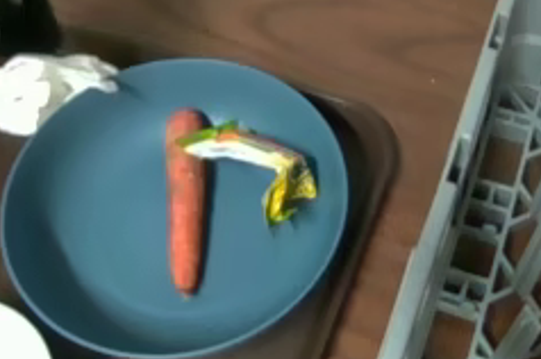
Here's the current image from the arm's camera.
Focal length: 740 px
Which edge of the photo, left or right, is the carrot nearer to?
A. left
B. right
A. left
If only the left half of the picture were blacked out, would the carrot be mostly blacked out too?
A. no
B. yes
B. yes
